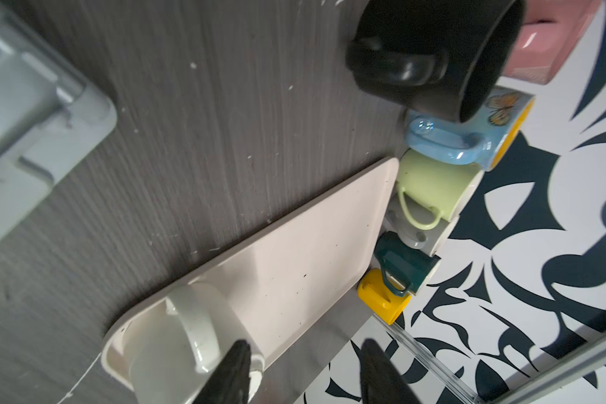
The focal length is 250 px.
If someone crossed the black mug at pixel (401, 42) over to the gripper's opposite side, would it move left or right as seen by the camera?
(A) left (B) right
A
Which way, left or right in the camera's view, would the black mug at pixel (401, 42) move if kicked on the side turned toward the pink mug at pixel (556, 22)?
(A) right (B) left
B
For someone looking through this camera's viewfinder, is the pink mug at pixel (556, 22) on their left or right?
(A) left (B) right
B
